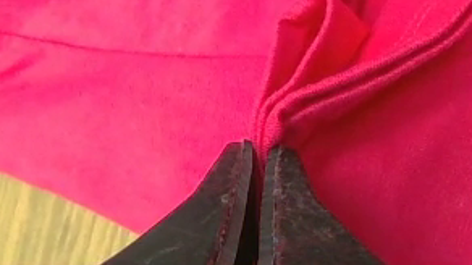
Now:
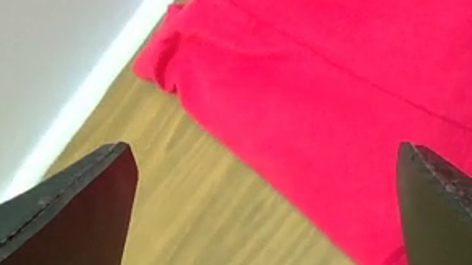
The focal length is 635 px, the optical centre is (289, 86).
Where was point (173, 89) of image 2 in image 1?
out of view
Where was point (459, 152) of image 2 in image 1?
[209, 85]
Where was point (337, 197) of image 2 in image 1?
[118, 184]
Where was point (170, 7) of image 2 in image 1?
out of view
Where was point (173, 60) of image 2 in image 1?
out of view
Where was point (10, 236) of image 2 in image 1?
on the gripper
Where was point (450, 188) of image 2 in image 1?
on the gripper
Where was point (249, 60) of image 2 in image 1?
[0, 77]
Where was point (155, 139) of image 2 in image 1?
out of view
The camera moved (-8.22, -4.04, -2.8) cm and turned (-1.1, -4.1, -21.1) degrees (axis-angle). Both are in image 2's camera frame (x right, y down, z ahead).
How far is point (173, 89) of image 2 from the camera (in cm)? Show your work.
In image 1: out of view, so can't triangulate
Estimated depth ≈ 35.9 cm
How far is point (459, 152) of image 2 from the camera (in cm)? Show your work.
In image 1: (209, 85)
Lens distortion: small
Corrected for the turn = (209, 85) rotated by (1.1, 4.1, 21.1) degrees = (262, 53)
Parallax in x = 262 - 459 = -197 px
Pixels from centre = 262 - 289 = -27 px
Depth = (focal length × move right - pixels from centre × move ahead) / parallax = (635 × (-8.22) - (-27) × (-2.8)) / (-197) = (-5219.7 - 75.6) / (-197) = -5295.3 / (-197) = 26.9 cm
